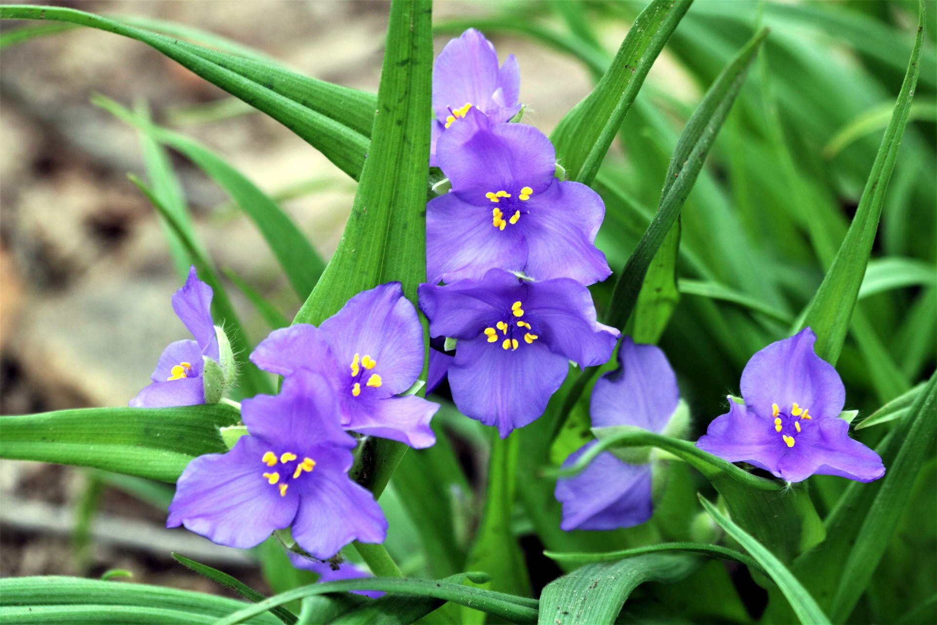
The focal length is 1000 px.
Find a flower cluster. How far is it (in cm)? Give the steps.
Pixel: (507, 245)
Endpoints: (470, 29), (532, 420)
Apparent span = √((532 - 470)² + (420 - 29)²) = 396 px
Actual span ≈ 9.7 cm
Distance from the camera = focal length × actual span / apparent span = 1000 × 9.7 / 396 = 24.5 cm
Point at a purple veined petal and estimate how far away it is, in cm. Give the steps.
Pixel: (232, 497)
Endpoints: (175, 494), (298, 502)
Apparent span = √((298 - 175)² + (502 - 494)²) = 123 px
Actual span ≈ 2.7 cm
Distance from the camera = focal length × actual span / apparent span = 1000 × 2.7 / 123 = 22.0 cm
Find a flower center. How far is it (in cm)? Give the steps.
Pixel: (512, 329)
Endpoints: (489, 342), (526, 322)
Apparent span = √((526 - 489)² + (342 - 322)²) = 42 px
Actual span ≈ 1.0 cm
Distance from the camera = focal length × actual span / apparent span = 1000 × 1.0 / 42 = 23.8 cm
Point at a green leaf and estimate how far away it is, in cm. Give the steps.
Pixel: (862, 229)
Endpoints: (820, 355), (921, 4)
Apparent span = √((921 - 820)² + (355 - 4)²) = 365 px
Actual span ≈ 9.4 cm
Distance from the camera = focal length × actual span / apparent span = 1000 × 9.4 / 365 = 25.8 cm
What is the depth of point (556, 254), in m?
0.243
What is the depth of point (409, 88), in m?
0.233
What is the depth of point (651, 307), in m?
0.303
